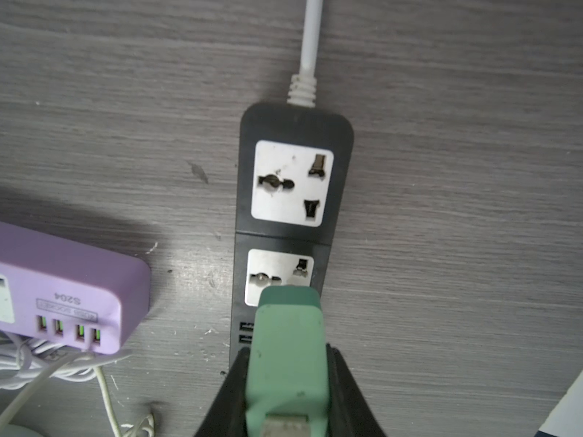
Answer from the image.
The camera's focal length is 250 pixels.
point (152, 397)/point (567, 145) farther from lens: point (152, 397)
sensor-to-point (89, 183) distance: 14.4 centimetres
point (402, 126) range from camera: 12.6 centimetres
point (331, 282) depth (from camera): 16.2 centimetres
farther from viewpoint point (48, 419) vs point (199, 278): point (48, 419)
